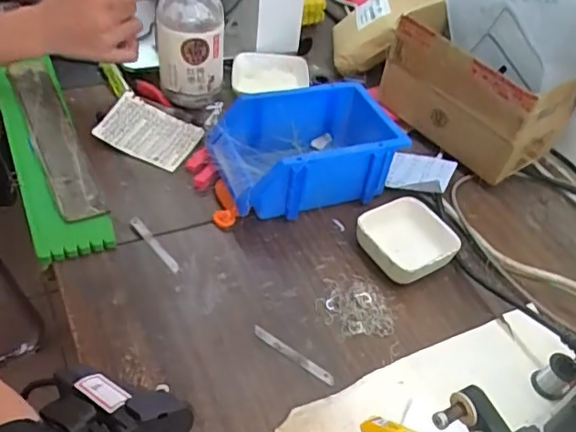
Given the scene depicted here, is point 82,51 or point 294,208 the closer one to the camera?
point 294,208

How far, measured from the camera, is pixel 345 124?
699 mm

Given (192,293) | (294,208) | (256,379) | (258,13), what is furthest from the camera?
(258,13)

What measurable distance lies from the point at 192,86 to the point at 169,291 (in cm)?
29.5

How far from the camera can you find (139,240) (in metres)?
0.544

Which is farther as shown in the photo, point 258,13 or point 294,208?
point 258,13

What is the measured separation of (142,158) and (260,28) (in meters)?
0.293

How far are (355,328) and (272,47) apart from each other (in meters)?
0.535

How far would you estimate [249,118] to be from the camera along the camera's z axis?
61.9 cm

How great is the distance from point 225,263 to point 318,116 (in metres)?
0.231

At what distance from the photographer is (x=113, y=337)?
0.468m

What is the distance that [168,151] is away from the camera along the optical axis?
2.121 feet

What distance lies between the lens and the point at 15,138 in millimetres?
583

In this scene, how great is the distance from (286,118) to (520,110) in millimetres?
253

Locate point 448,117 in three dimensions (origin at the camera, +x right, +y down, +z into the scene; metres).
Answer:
(0.198, -0.122, 0.694)

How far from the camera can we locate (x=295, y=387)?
1.497 ft

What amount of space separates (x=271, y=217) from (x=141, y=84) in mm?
256

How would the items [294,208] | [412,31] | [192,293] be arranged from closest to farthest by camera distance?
[192,293], [294,208], [412,31]

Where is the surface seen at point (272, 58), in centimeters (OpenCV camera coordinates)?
(-2.2, -23.0, 83.5)

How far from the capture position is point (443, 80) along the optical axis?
67.3 cm

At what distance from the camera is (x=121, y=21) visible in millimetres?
677

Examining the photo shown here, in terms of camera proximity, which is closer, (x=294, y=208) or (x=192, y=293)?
(x=192, y=293)

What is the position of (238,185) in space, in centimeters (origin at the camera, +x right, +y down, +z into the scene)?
(-4.8, -2.9, 54.8)
